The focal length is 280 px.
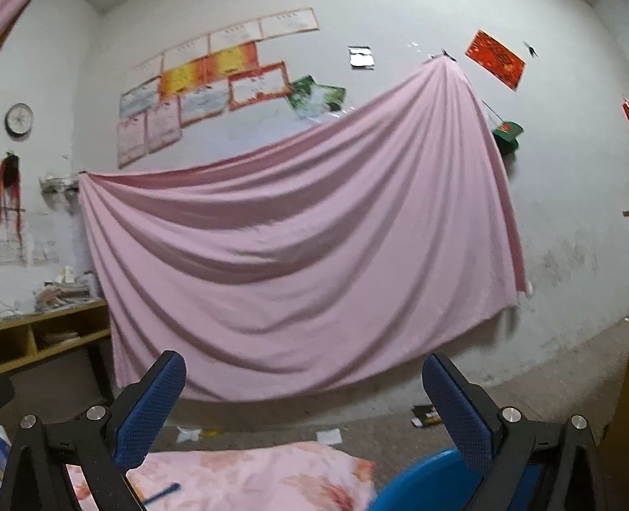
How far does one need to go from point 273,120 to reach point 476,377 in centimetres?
140.1

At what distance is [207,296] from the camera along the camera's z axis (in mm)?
1026

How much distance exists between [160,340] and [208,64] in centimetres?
130.5

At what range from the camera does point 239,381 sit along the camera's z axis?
0.967m

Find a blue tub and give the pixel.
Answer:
(409, 508)

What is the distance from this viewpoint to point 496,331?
100.1cm

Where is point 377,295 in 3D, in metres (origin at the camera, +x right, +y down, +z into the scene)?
(0.224, 0.138, 0.980)

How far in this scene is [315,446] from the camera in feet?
1.013

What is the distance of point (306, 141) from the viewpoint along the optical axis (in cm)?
101.9

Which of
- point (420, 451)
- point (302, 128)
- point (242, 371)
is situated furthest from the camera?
point (302, 128)

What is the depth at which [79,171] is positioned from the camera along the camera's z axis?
3.751 feet

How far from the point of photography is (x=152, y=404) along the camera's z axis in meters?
0.072

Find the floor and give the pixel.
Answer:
(533, 392)

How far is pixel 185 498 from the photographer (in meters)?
0.204

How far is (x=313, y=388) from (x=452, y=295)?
61.4 cm

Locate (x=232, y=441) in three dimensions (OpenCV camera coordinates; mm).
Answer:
(-344, 800, 992)

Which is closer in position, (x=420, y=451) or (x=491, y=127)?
(x=420, y=451)

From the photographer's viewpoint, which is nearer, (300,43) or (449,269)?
(449,269)

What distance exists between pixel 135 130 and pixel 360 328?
1.397 metres
